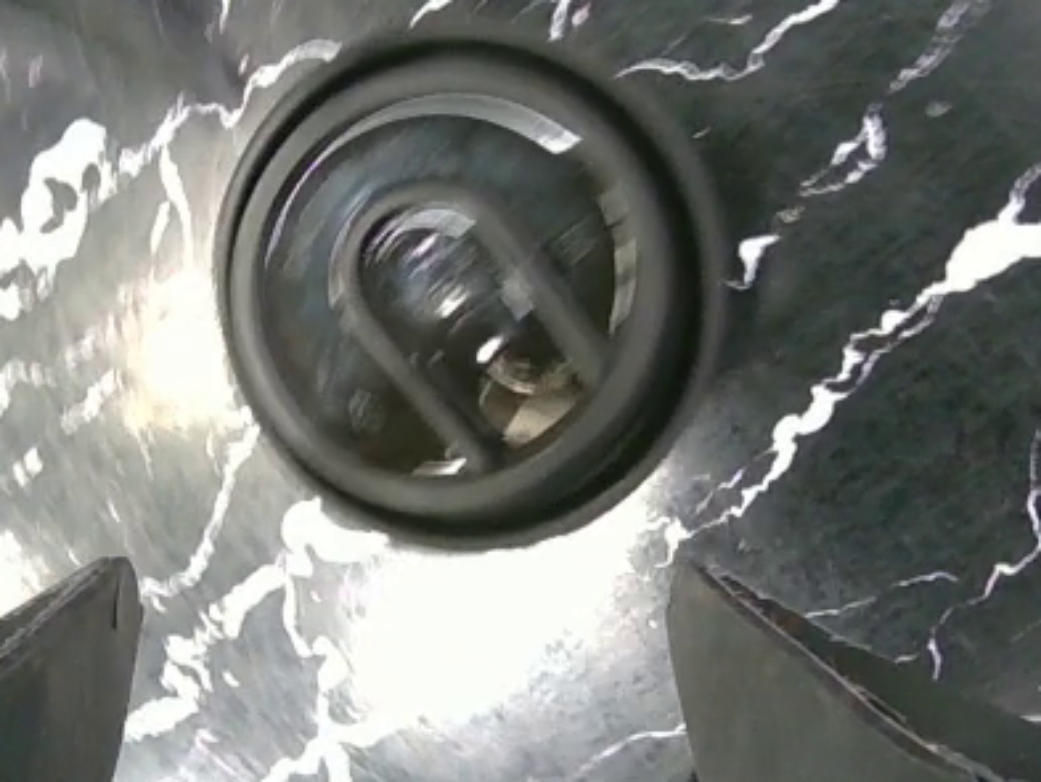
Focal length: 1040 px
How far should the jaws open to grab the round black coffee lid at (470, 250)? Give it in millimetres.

82 mm

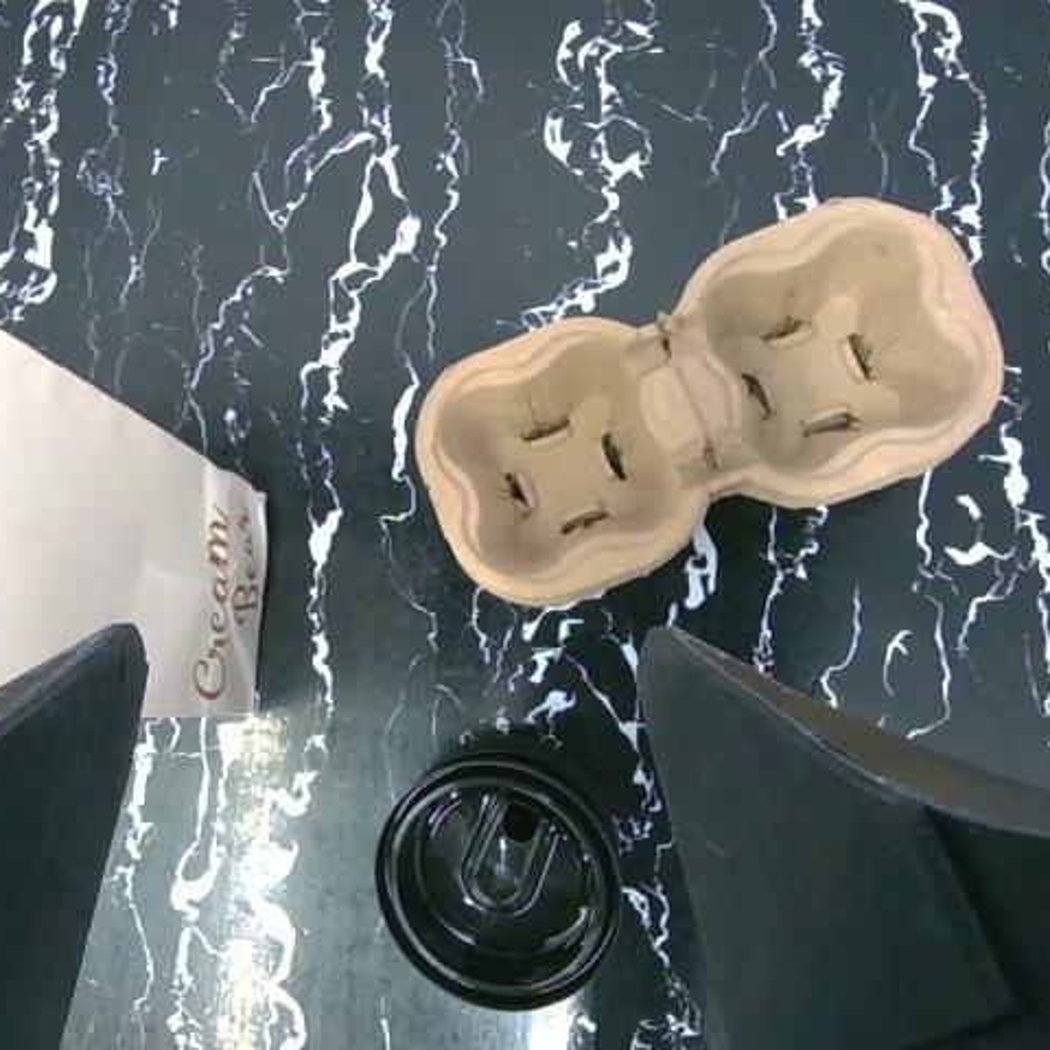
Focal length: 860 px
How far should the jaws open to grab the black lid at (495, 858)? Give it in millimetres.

88 mm

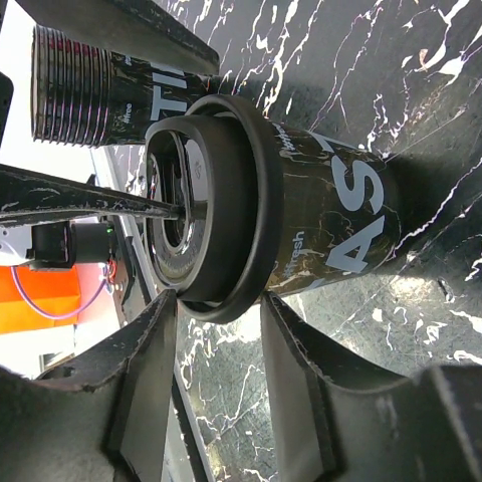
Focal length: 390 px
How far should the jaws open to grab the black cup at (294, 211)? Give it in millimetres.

107 mm

